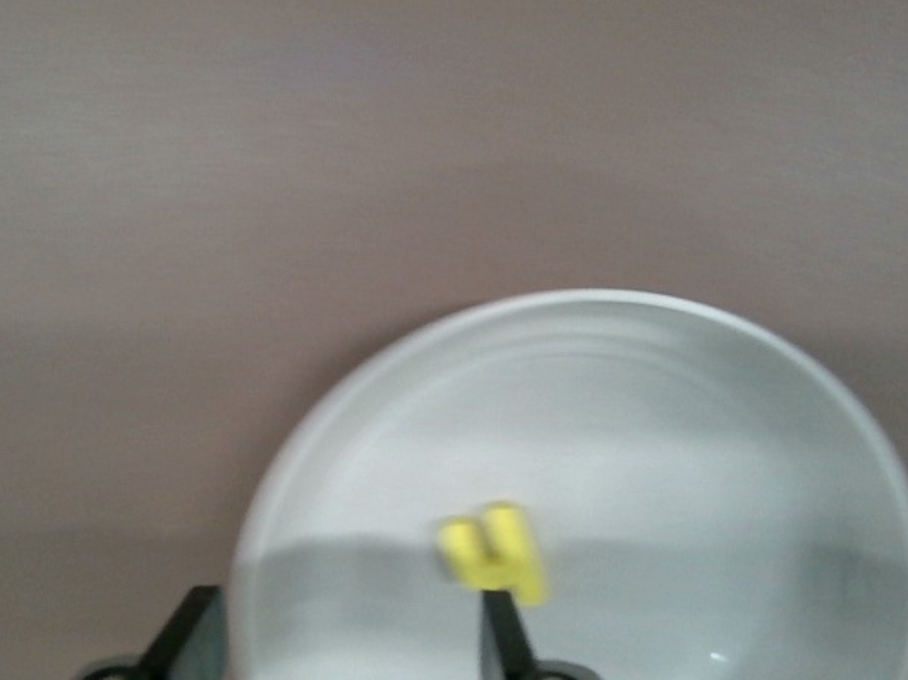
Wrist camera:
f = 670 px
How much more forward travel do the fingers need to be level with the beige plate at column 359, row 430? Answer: 3.6 centimeters
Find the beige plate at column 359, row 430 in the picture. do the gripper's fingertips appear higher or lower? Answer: lower
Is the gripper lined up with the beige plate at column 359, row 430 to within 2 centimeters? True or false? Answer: false
